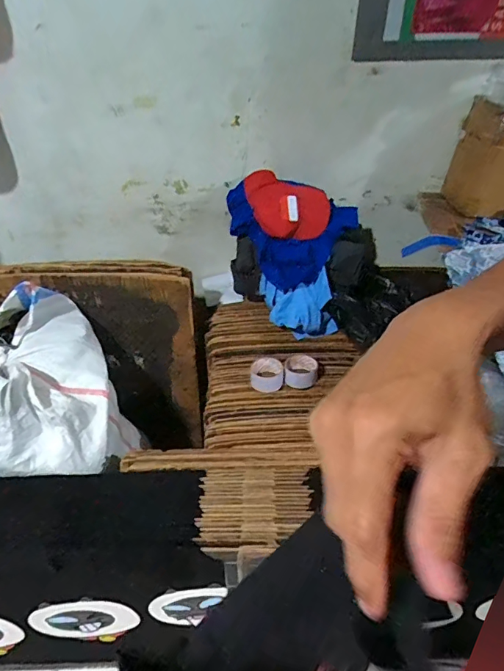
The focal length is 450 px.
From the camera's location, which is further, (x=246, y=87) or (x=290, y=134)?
(x=290, y=134)

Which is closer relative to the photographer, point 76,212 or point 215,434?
point 215,434

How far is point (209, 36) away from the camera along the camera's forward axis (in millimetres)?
1144

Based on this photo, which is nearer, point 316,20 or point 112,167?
point 316,20

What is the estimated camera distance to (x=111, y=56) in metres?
1.183

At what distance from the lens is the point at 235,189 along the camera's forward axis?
4.388ft

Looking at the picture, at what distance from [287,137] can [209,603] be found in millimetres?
1252

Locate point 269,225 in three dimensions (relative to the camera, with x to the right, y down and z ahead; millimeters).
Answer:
(49, -312, 1268)

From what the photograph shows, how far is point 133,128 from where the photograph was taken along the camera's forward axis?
1.285 meters

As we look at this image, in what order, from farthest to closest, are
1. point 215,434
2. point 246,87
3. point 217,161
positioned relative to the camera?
point 217,161 → point 246,87 → point 215,434

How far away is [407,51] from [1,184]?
1.251m

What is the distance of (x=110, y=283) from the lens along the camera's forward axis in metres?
1.214

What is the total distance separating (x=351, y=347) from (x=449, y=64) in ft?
2.548

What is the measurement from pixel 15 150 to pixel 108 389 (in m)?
0.787

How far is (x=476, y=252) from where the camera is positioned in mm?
1010

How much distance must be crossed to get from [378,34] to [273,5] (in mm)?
293

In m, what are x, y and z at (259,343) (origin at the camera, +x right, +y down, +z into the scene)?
(0.022, 0.022, 1.291)

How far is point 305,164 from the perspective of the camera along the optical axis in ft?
4.670

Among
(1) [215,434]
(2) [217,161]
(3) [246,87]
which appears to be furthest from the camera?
(2) [217,161]

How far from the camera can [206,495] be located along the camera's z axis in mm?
914

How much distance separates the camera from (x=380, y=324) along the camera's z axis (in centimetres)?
130.9

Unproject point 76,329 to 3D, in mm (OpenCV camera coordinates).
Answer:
(-439, -16, 1121)

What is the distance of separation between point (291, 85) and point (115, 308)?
780 millimetres
